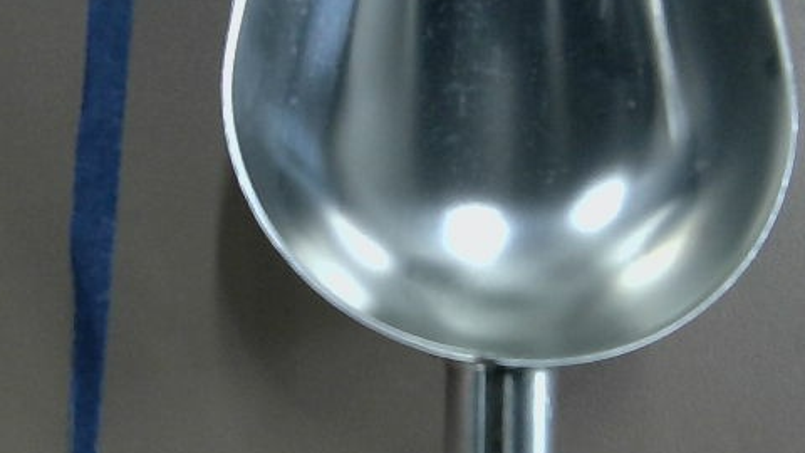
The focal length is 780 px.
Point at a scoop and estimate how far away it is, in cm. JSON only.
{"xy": [510, 86], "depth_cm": 14.2}
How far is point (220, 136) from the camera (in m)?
0.173
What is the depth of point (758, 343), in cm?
17.8
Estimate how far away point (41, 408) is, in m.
0.172
